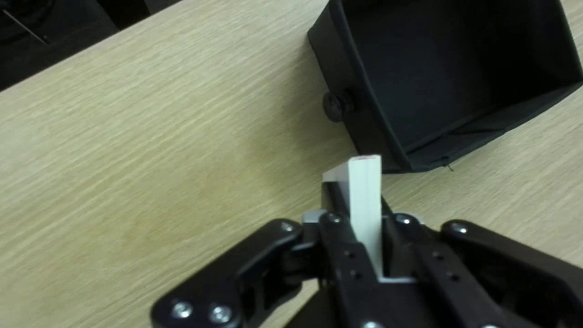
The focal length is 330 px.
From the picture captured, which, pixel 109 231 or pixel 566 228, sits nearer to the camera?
pixel 109 231

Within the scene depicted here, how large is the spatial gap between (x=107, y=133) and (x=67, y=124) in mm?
27

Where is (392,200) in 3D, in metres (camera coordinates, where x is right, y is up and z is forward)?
(0.089, -0.030, 0.292)

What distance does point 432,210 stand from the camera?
0.301m

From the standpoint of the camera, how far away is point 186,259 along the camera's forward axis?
25.8 centimetres

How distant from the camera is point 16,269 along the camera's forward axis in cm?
23.3

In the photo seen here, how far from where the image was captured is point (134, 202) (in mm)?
250

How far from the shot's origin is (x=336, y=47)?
8.97 inches

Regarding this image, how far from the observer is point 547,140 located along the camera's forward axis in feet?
1.074

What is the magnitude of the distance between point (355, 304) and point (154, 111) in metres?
0.225

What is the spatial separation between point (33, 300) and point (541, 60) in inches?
17.07

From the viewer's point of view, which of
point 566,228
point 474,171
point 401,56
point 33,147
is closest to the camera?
point 33,147

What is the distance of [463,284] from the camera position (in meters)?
0.085

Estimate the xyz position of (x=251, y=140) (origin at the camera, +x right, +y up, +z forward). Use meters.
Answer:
(-0.032, 0.020, 0.268)

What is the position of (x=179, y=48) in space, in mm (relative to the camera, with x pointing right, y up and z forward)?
(-86, 90, 257)

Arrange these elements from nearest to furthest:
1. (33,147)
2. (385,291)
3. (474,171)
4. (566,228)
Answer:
(385,291) < (33,147) < (474,171) < (566,228)

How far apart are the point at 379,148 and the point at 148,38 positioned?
192 millimetres

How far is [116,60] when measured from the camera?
248mm

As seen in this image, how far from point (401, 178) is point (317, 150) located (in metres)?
0.080

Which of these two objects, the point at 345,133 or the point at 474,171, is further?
the point at 474,171

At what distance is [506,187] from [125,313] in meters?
0.346

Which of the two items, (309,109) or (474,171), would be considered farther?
(474,171)

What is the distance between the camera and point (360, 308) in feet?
0.244
